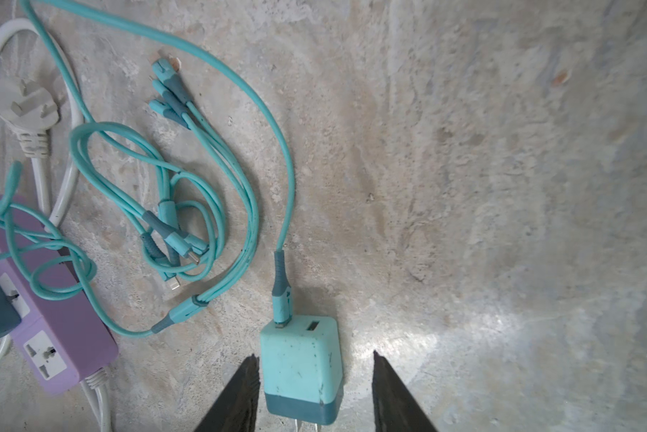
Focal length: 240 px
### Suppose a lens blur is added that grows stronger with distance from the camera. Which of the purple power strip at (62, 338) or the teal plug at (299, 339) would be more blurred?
the purple power strip

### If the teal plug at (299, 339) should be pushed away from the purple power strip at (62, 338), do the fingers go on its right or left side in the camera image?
left

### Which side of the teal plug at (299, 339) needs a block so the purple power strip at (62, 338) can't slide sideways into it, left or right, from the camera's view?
left

